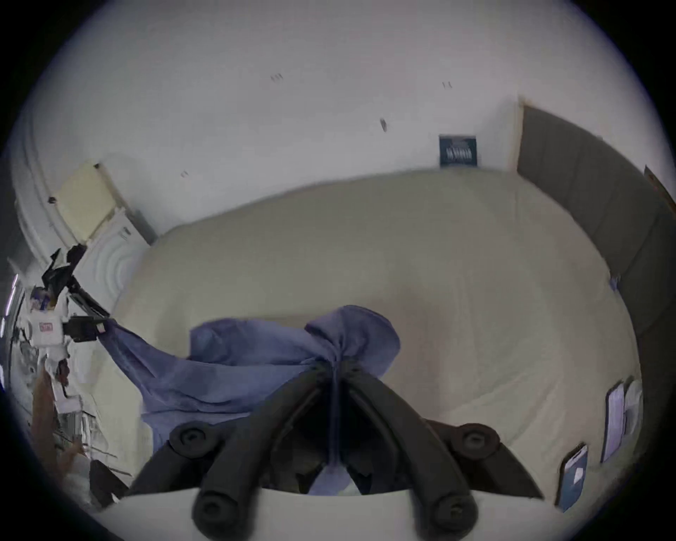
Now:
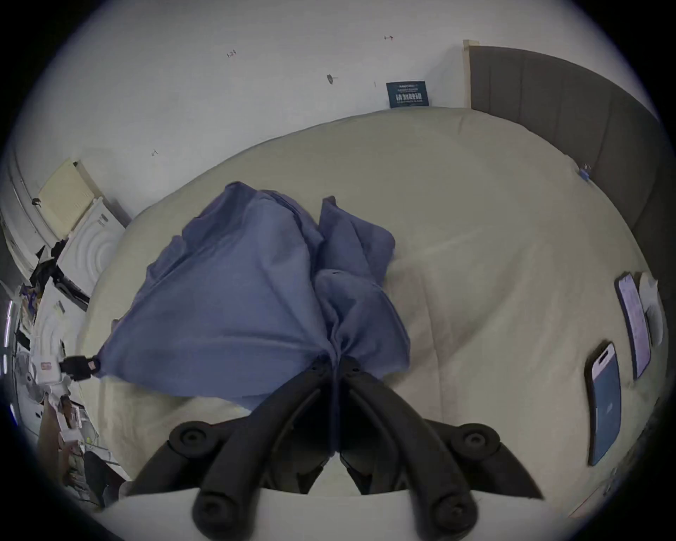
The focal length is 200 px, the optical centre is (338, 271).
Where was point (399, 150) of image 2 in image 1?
[465, 249]
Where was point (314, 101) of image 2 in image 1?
[365, 148]
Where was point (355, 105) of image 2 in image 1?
[404, 157]
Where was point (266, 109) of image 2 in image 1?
[313, 149]
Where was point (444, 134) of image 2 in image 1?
[501, 225]
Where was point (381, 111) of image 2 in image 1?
[431, 168]
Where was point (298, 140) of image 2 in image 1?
[351, 197]
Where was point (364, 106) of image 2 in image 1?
[413, 159]
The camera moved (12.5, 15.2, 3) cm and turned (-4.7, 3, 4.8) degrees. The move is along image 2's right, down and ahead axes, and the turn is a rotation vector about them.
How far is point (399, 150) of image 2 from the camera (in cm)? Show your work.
Same point in image 1: (465, 249)
Lens distortion: too large to triangulate
Depth ≈ 36.0 cm
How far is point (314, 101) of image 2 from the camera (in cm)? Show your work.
Same point in image 1: (365, 148)
Lens distortion: too large to triangulate
Depth ≈ 63.1 cm
